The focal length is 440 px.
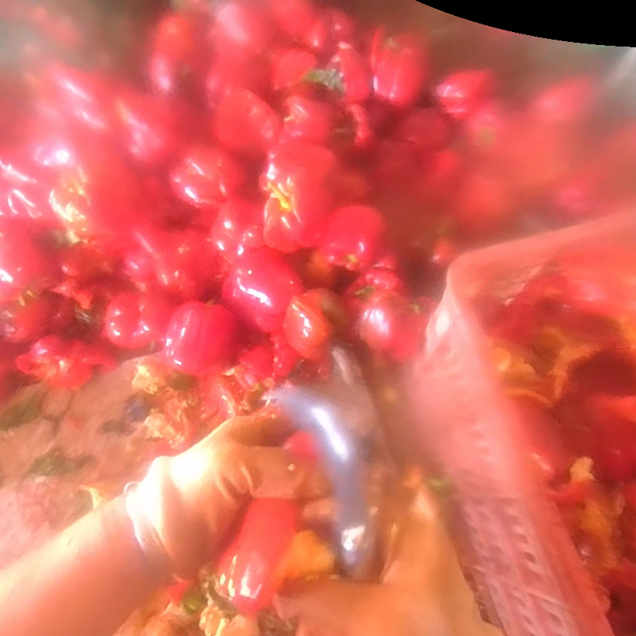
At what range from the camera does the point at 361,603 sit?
21.7 centimetres

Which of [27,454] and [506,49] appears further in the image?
[506,49]

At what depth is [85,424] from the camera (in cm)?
65.3

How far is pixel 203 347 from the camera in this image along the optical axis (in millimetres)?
630

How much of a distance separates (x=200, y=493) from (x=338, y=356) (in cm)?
42.8

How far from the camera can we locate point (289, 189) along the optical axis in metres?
0.621

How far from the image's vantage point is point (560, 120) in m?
0.752

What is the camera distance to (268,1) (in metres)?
0.750

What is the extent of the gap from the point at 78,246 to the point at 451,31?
70.5 cm

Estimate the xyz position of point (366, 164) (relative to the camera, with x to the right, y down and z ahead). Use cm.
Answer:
(7.8, -24.7, 70.9)

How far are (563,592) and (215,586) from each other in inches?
14.75

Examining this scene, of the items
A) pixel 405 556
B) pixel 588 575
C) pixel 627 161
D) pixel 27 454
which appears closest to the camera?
pixel 405 556

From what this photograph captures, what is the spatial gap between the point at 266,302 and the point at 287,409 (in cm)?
16.2

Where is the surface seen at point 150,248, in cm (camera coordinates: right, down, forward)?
(-24.4, -10.2, 64.3)

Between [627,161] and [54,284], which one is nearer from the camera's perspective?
[54,284]

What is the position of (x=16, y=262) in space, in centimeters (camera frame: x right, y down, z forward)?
(-40.2, -7.4, 58.9)

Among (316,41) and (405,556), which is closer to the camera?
(405,556)

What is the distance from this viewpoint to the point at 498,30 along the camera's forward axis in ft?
2.450

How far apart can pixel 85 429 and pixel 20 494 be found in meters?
0.111

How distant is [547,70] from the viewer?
74.7 centimetres

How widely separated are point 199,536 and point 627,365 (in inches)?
15.45

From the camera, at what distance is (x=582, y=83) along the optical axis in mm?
727

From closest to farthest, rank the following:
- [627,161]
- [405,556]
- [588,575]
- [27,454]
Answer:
[405,556] → [588,575] → [27,454] → [627,161]
